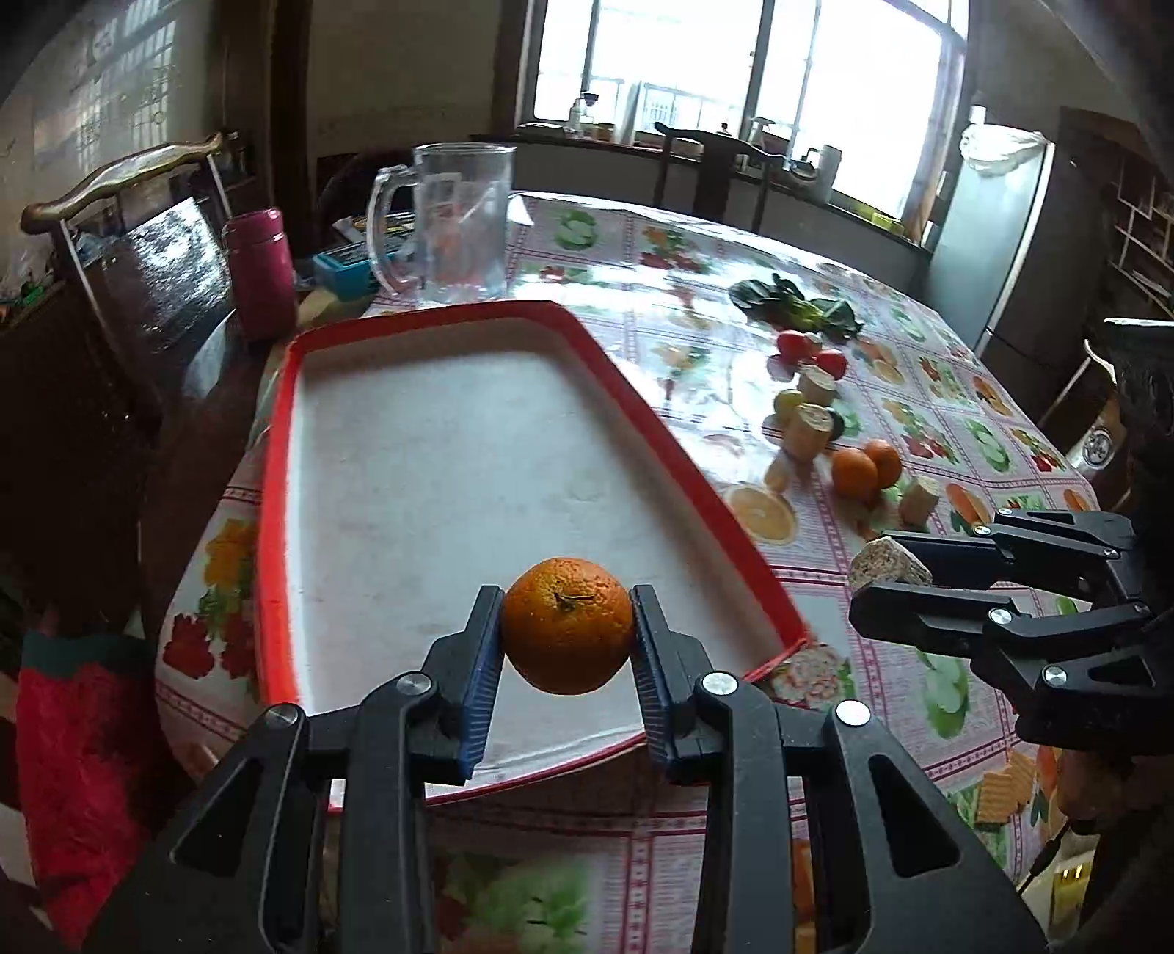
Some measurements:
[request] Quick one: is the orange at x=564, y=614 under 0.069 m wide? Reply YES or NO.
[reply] YES
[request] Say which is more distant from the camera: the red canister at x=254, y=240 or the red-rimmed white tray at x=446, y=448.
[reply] Looks like the red canister.
